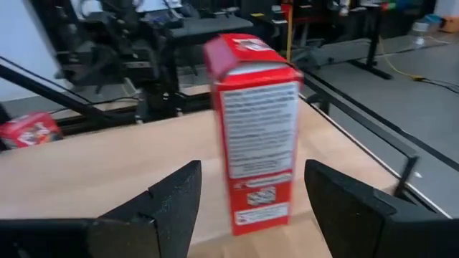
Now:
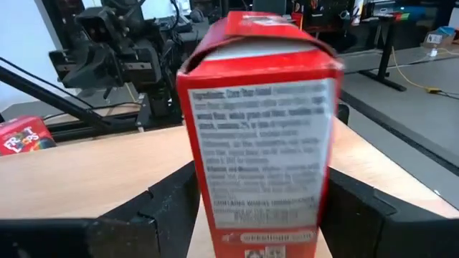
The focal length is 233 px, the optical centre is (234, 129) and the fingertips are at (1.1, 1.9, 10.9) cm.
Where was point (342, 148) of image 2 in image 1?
[316, 131]
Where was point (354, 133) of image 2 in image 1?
[324, 118]
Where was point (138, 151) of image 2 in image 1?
[141, 140]
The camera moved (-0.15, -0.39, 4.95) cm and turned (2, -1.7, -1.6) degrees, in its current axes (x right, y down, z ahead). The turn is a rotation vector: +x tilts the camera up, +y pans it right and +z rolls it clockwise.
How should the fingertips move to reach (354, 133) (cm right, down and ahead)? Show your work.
In image 1: (324, 118)
Lens distortion: small
With the camera's turn undone = (324, 118) rotated by (-2, 1.7, 1.6) degrees = (332, 129)
Shift in x = 332 - 354 = -22 px
Pixels from centre = 332 - 234 = 98 px
Depth = (focal length × move right - pixels from centre × move ahead) / shift = (233 × (-0.15) - 98 × 4.95) / (-22) = (-34.95 - 485.1) / (-22) = -520.05 / (-22) = 23.6 cm
Right of the camera = (x - centre x) × depth / focal length = (354 - 234) × 23.6 / 233 = 12.2 cm
Down from the camera = (y - centre y) × depth / focal length = (133 - 129) × 23.6 / 233 = 0.4 cm
Offset = (right, down, depth) - fingertips = (12.2, 0.4, 23.6) - (1.1, 1.9, 10.9) = (11.1, -1.5, 12.7) cm
If I closed now, would that point be between the fingertips? no
